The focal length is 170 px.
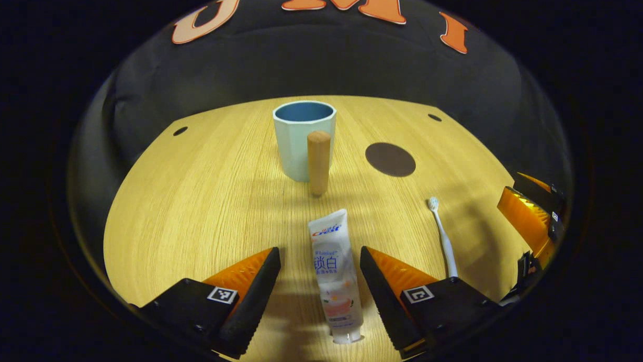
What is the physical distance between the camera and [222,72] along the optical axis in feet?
1.215

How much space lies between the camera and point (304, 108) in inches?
8.69

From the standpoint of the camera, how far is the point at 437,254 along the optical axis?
15.0 cm

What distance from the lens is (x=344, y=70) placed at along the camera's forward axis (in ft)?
1.427

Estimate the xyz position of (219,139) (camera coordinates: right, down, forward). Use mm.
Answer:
(-234, -111, 324)

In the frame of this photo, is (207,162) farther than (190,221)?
Yes

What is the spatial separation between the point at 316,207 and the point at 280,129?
11.4cm

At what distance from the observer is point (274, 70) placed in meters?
0.414

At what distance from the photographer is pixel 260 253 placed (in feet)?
0.422

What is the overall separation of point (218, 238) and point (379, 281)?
0.176 m

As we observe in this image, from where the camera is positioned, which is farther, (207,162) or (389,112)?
(389,112)

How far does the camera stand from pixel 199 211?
0.184 m

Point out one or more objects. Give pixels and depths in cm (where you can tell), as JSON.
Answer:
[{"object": "wooden table", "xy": [194, 203], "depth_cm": 19.4}, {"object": "cup", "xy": [303, 140]}, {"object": "coaster", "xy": [390, 159], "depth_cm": 27.4}, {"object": "toothbrush", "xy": [443, 237], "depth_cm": 16.1}, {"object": "toothpaste", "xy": [333, 276]}]

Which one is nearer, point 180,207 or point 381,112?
point 180,207

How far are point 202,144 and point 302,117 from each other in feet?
0.860

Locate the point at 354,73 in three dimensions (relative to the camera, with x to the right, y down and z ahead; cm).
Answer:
(11.2, -40.7, 44.3)

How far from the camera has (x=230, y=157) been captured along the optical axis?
0.270 m

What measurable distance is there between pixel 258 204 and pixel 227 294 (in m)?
0.149
